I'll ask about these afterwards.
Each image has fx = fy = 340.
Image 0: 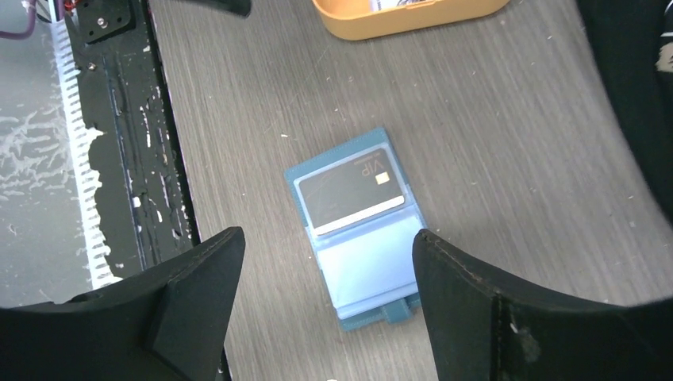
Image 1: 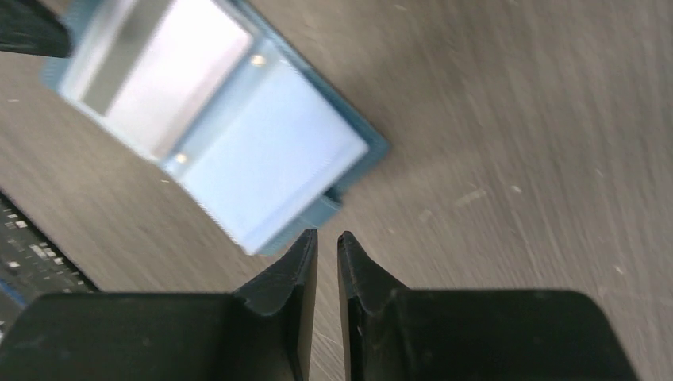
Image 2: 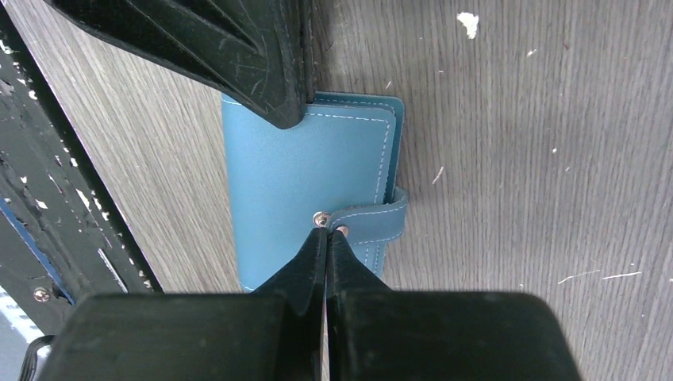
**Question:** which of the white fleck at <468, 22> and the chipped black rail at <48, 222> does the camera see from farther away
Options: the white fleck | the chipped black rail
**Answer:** the chipped black rail

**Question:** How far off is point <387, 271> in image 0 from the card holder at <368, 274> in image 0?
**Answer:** 1.6 cm

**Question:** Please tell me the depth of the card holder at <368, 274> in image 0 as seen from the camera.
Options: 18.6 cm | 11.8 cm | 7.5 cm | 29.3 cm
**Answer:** 29.3 cm

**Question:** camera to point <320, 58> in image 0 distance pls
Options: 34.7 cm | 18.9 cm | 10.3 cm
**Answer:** 34.7 cm

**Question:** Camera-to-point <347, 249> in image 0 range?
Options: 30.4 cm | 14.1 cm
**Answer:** 30.4 cm

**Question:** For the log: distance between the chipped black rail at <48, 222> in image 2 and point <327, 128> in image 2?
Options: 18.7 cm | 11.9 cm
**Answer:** 18.7 cm

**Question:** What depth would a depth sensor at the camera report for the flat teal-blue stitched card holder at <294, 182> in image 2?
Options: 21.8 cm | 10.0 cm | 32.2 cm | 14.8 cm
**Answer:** 14.8 cm

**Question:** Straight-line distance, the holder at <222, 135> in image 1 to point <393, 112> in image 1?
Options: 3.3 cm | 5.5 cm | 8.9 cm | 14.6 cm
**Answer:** 8.9 cm

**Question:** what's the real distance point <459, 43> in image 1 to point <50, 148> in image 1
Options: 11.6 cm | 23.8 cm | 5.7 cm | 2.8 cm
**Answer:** 23.8 cm

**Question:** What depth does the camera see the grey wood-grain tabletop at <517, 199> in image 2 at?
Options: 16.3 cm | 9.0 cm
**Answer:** 16.3 cm

